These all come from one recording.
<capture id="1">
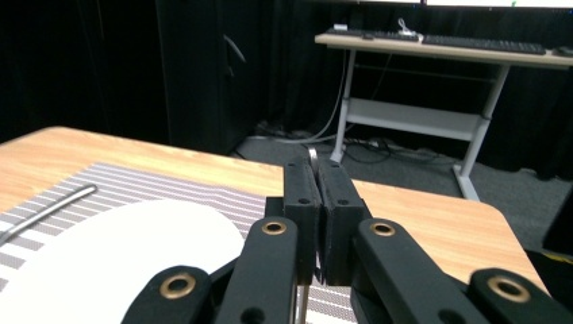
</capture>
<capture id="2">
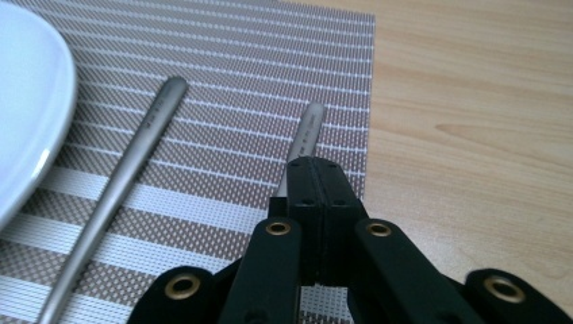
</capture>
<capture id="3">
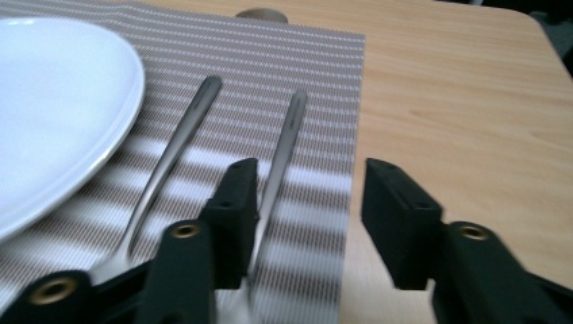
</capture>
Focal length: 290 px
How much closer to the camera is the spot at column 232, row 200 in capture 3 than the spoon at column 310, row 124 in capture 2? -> 7cm
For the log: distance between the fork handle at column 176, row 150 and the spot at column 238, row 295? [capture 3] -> 9cm
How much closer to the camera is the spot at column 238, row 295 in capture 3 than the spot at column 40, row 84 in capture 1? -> 105cm
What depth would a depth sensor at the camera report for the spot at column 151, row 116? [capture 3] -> 19cm
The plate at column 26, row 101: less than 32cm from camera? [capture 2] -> yes
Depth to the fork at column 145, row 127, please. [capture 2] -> 14cm
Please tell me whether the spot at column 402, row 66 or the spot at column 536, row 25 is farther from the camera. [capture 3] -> the spot at column 536, row 25
